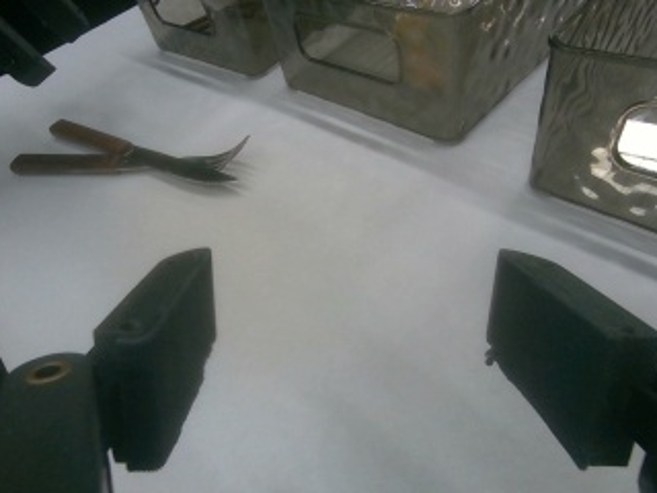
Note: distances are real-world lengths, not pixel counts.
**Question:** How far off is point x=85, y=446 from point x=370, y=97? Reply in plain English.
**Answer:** distance from point x=370, y=97 to point x=85, y=446 is roughly 26.3 cm

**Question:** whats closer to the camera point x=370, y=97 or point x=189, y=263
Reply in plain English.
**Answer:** Depth-wise, of point x=370, y=97 and point x=189, y=263, the nearer is point x=189, y=263.

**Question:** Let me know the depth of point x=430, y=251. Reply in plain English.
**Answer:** Point x=430, y=251 lies at roughly 21.8 cm from the camera.

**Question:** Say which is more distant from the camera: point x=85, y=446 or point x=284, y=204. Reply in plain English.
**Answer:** Measured from the camera, the farther of point x=85, y=446 and point x=284, y=204 is point x=284, y=204.

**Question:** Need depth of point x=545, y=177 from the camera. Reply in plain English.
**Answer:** Point x=545, y=177 lies at roughly 22.0 cm from the camera.

